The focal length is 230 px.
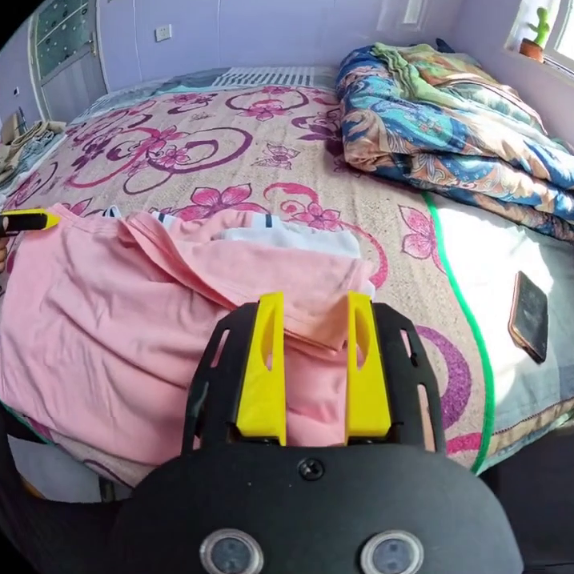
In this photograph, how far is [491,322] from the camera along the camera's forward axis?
243mm

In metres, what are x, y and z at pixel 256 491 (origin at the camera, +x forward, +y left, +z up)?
(0.039, 0.009, -0.046)

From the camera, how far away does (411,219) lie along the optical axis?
0.342m

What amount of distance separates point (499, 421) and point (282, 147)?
2.020 feet

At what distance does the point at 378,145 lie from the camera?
335 mm

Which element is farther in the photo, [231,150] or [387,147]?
[231,150]

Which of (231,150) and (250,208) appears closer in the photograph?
(250,208)

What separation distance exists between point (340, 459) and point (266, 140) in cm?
56.4

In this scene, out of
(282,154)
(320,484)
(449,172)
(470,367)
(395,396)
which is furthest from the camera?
(282,154)

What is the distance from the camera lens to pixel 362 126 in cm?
34.8

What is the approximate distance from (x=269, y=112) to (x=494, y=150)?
0.585m

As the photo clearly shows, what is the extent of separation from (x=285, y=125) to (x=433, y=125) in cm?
36.2

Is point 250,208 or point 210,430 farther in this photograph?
point 250,208

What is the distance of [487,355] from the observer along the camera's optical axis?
0.215 meters

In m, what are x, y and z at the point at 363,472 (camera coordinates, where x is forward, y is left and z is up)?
(0.040, -0.017, -0.044)

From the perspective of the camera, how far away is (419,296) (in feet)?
0.876

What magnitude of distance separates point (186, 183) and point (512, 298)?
0.622m

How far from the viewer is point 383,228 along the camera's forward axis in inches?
12.91

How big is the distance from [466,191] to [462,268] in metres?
0.196

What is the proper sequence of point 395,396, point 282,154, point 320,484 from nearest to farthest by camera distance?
1. point 320,484
2. point 395,396
3. point 282,154

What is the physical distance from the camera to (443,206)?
36.3cm

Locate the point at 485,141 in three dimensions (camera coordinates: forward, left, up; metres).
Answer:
(0.265, -0.358, 0.283)

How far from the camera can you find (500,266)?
302 mm
